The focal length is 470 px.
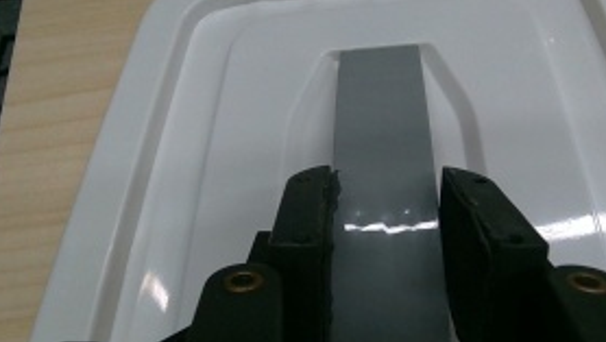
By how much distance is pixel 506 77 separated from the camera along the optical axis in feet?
0.54

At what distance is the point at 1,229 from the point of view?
158 mm

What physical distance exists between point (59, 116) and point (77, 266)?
0.06 meters

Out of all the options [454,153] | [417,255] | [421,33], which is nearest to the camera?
[417,255]

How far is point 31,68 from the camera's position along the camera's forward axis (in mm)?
189

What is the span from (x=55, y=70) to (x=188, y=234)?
89 millimetres

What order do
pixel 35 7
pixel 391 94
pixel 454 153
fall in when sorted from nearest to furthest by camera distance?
1. pixel 391 94
2. pixel 454 153
3. pixel 35 7

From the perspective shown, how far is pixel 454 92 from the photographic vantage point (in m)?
0.16

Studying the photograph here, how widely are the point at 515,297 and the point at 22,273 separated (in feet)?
0.47

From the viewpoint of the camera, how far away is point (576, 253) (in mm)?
130

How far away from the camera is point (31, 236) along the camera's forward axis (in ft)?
0.51

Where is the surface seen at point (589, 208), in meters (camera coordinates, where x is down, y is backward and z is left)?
(0.012, -0.139, -0.090)

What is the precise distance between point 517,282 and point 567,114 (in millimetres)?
109

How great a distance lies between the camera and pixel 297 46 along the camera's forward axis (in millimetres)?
178

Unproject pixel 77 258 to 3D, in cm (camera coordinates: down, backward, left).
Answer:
(2.6, -14.4, 6.6)

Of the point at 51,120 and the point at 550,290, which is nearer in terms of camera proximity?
the point at 550,290

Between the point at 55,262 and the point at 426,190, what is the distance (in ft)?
0.36

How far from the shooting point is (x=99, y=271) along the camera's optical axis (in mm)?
143

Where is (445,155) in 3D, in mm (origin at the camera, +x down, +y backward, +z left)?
(-5, -149, -46)

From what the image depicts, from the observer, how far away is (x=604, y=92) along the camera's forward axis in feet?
0.52

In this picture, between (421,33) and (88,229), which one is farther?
(421,33)

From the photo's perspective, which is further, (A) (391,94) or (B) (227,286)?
(A) (391,94)

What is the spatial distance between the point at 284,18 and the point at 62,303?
0.12 m
